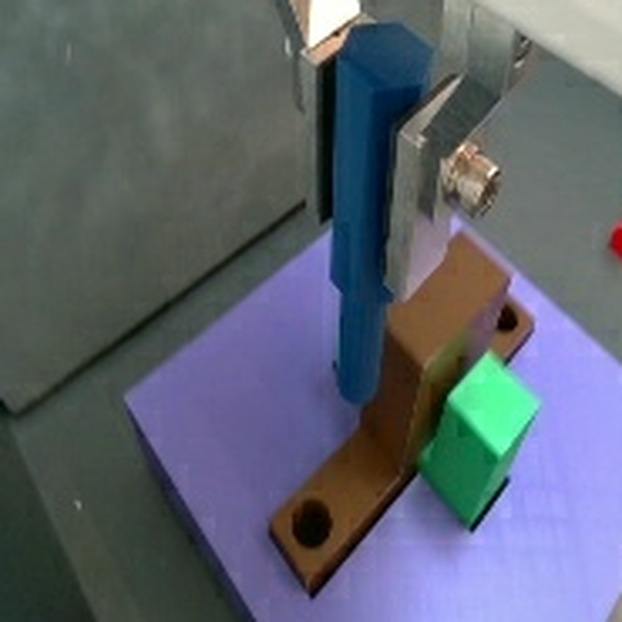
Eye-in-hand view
farther-by pixel <522, 183> vs pixel <132, 189> (mm)	96
pixel <324, 395> camera distance (mm)	294
the board at <559, 606> camera range (mm)	236
pixel <95, 606> distance from viewpoint (mm)	290
distance the board at <559, 606> to pixel <132, 189> (mm)	325
closer to viewer pixel <216, 233> vs pixel <354, 546>	pixel <354, 546>
